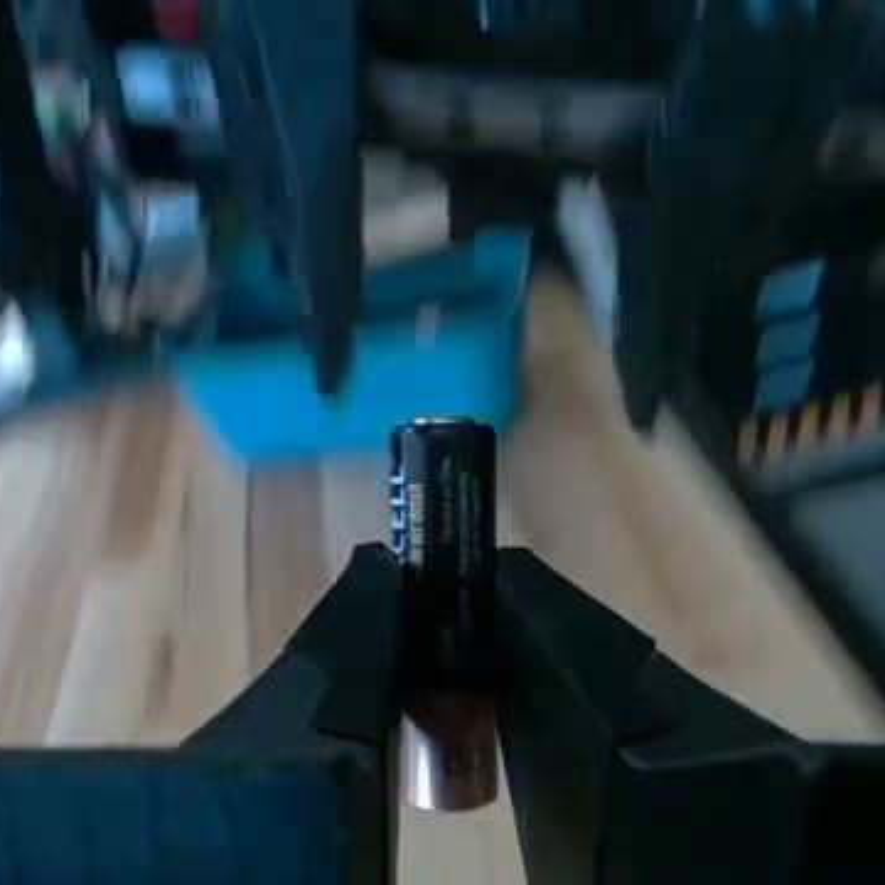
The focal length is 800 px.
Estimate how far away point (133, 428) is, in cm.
53.2
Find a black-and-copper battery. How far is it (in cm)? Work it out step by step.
Pixel: (443, 446)
Edges: (442, 419), (445, 809)
Apparent span = √((445 − 442)² + (809 − 419)²) = 390 px
Physical span ≈ 4.9 cm
Distance = focal length × physical span / apparent span = 800 × 4.9 / 390 = 10.1 cm
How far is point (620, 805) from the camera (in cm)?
6.1
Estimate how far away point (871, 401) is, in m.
1.599
